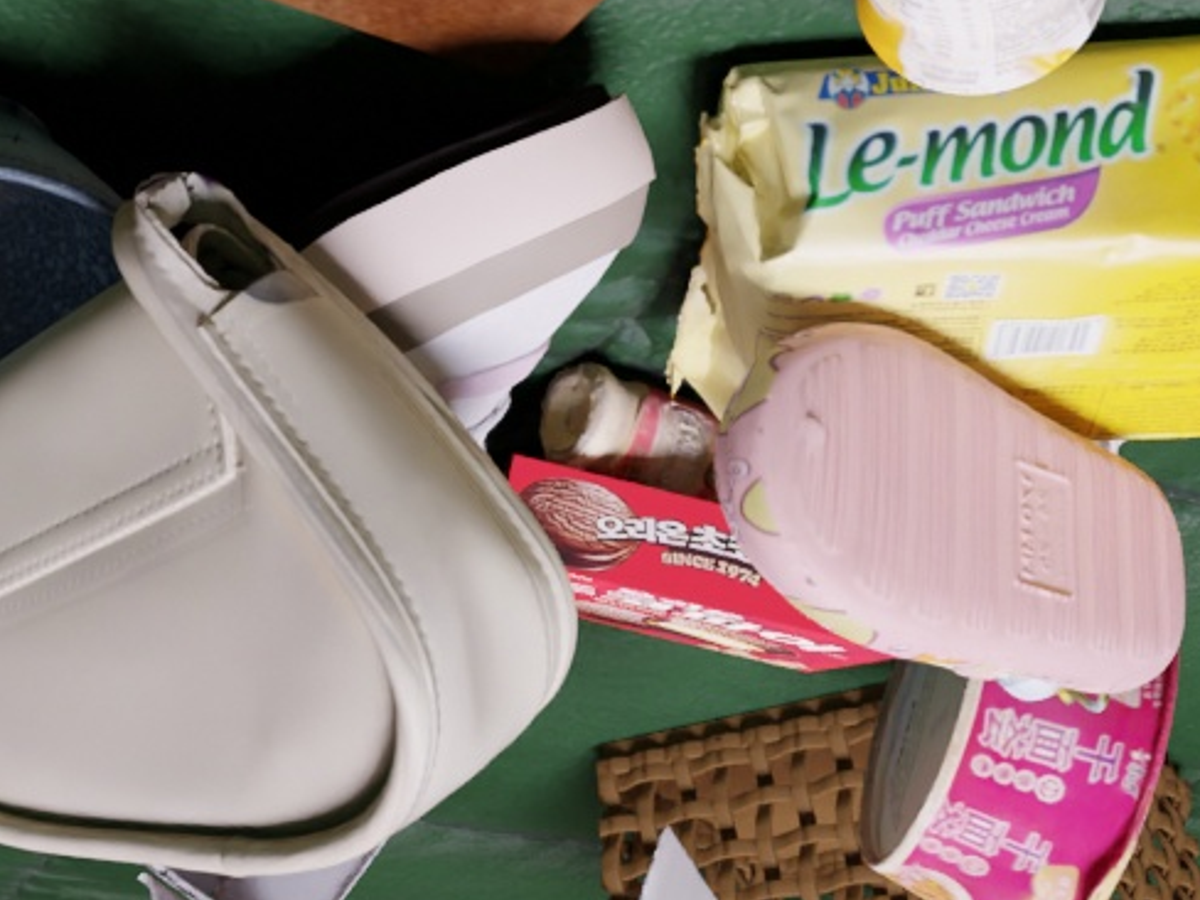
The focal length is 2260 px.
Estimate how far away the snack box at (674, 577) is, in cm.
85.1
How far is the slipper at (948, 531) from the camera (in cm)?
69.2
